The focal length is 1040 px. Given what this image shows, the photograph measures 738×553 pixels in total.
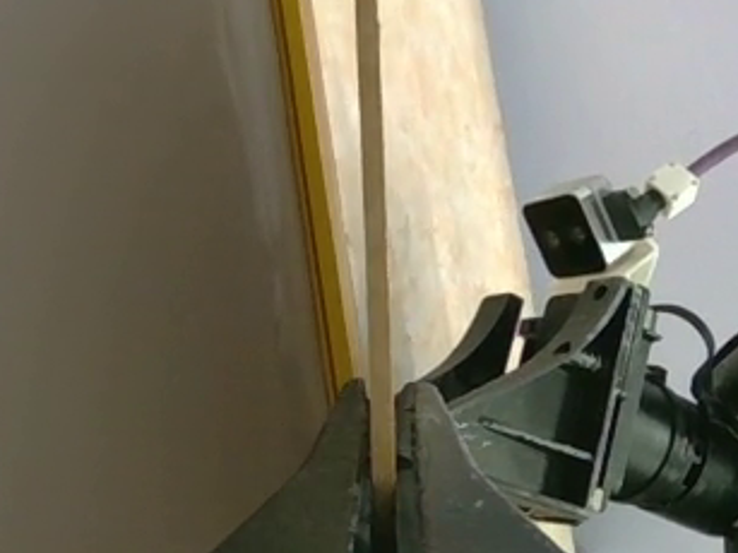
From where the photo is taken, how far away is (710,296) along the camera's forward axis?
84.5 centimetres

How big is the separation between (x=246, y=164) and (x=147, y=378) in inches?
4.43

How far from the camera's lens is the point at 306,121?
436 mm

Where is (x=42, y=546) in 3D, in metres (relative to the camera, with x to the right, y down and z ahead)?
(-0.080, 0.066, 0.255)

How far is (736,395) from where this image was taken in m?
0.457

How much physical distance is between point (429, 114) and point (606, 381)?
0.272m

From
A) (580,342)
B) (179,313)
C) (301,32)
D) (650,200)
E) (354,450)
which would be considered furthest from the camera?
(650,200)

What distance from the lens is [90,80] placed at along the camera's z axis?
1.001 feet

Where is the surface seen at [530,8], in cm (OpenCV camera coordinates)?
(13.6, -22.6, 87.2)

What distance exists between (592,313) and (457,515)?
0.338 metres

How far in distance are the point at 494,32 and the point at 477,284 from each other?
0.989 ft

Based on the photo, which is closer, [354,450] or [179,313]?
[354,450]

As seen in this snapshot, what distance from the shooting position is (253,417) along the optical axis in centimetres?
36.7

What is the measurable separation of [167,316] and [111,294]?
2.9 cm

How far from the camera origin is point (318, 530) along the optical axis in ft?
0.297

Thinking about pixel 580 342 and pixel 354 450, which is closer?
pixel 354 450

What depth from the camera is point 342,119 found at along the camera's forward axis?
0.491 m

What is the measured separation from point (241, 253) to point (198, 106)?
0.055 metres

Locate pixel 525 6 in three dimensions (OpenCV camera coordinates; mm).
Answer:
(132, -228, 874)

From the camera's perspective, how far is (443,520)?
0.305ft

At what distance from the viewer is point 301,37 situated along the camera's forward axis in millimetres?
438

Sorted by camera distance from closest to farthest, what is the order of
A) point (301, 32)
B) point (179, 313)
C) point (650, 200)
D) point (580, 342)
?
point (179, 313)
point (580, 342)
point (301, 32)
point (650, 200)

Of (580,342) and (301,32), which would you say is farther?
(301,32)
